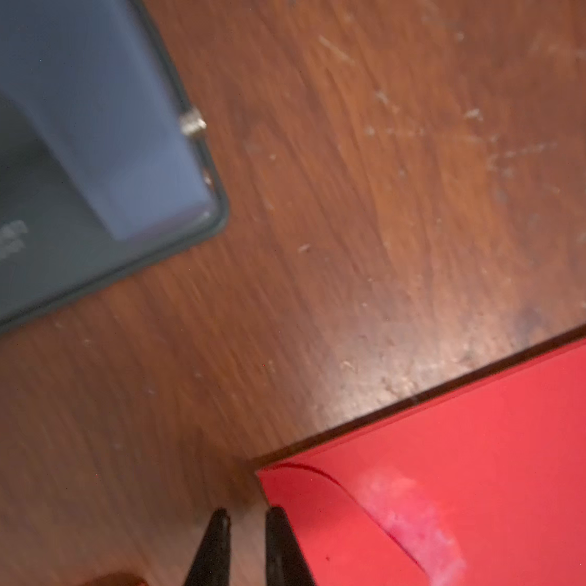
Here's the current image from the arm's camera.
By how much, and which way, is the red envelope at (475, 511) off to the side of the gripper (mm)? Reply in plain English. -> The sideways correction needed to align the end effector with the red envelope at (475, 511) is 70 millimeters right.
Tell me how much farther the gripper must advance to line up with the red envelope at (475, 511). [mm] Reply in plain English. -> The remaining forward travel before the fingers are even with the red envelope at (475, 511) is 10 millimeters.
